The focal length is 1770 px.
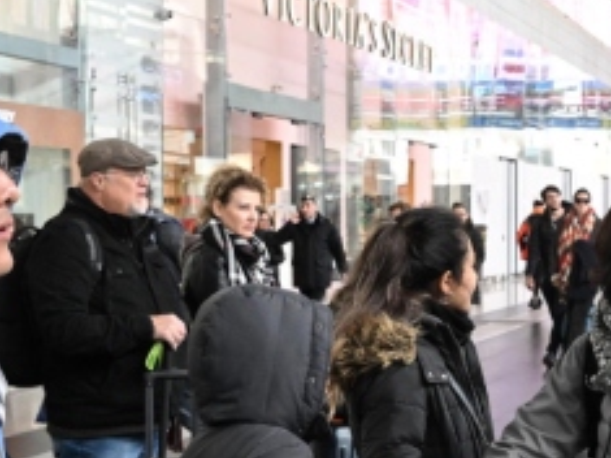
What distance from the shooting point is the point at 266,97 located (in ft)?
67.1

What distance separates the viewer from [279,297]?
3.27m

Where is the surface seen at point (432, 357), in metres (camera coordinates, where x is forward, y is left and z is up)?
(3.62, -0.26, -0.26)

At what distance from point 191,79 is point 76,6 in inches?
99.8

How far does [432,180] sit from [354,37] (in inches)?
186

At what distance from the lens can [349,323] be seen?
369 centimetres

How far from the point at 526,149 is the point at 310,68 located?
1111 centimetres

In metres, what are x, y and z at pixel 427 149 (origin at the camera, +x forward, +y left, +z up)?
(28.16, -1.93, 1.25)

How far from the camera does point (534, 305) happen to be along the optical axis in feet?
72.3

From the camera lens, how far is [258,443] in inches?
121

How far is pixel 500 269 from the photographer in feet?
102

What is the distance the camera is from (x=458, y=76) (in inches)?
1206

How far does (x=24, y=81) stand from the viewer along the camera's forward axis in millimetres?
15028

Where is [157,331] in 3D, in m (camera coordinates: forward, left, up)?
(5.37, 0.43, -0.31)

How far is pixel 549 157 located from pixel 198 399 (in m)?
31.1

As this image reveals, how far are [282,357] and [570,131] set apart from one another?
26.8m

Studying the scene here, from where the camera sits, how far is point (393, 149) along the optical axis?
1049 inches

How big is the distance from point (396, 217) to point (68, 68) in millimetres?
11816
